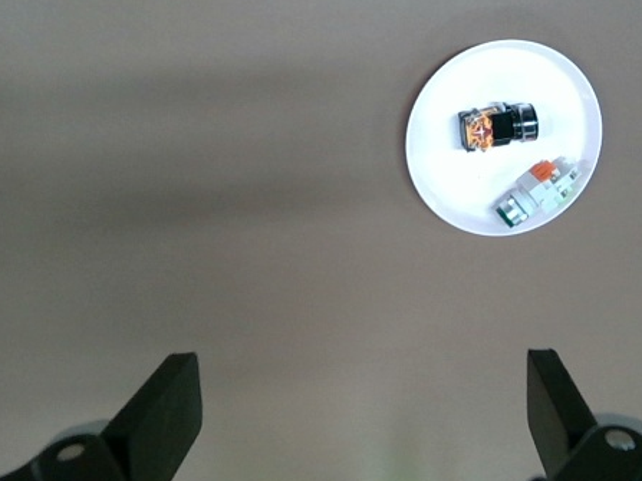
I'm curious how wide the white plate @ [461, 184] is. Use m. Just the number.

0.184

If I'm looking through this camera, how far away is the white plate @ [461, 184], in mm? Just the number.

531

